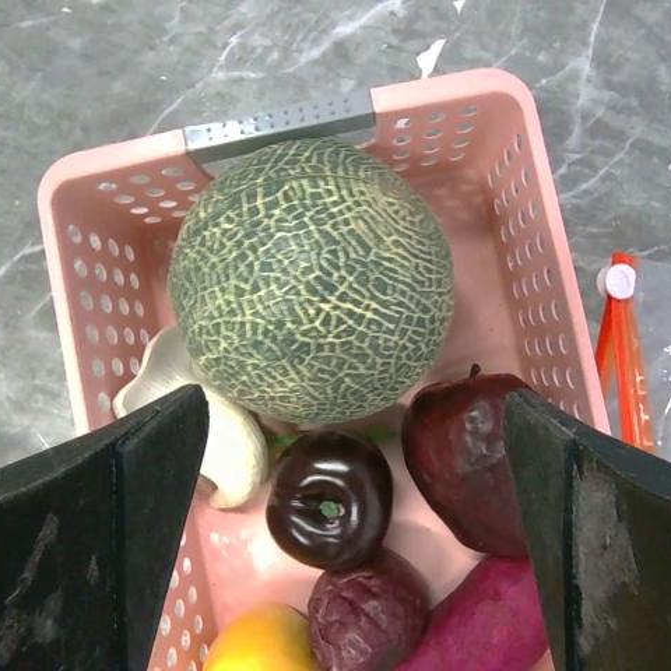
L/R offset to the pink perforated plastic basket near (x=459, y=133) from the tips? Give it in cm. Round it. right by 4
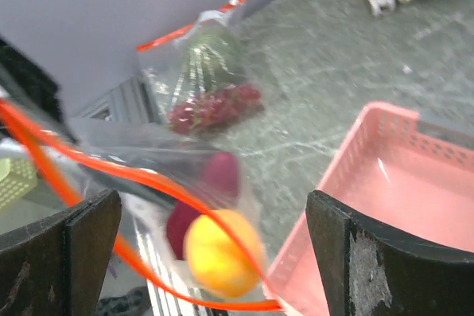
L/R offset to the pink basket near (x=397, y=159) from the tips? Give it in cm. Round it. right by 26
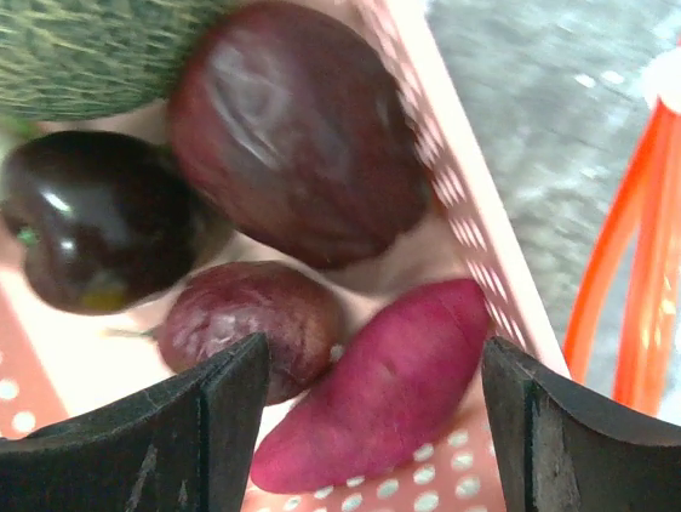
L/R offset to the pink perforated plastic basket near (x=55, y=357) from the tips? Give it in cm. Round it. left by 15
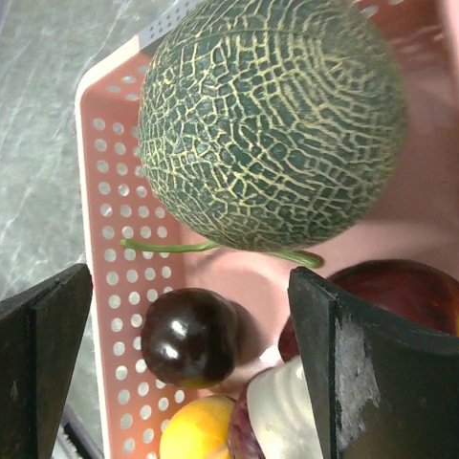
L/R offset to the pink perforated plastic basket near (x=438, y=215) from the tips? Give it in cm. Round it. right by 12
